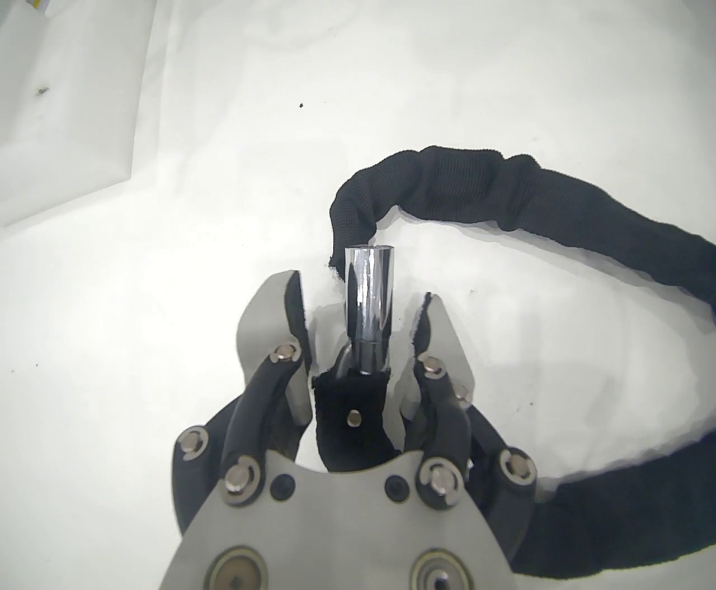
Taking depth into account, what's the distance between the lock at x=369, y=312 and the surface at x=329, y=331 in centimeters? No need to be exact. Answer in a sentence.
From the lock at x=369, y=312 to the surface at x=329, y=331 it is 4 centimeters.
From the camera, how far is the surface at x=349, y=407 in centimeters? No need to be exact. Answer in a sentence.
The surface at x=349, y=407 has a depth from the camera of 10 centimeters.
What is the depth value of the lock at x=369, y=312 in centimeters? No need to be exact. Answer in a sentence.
The z-distance from the camera to the lock at x=369, y=312 is 10 centimeters.
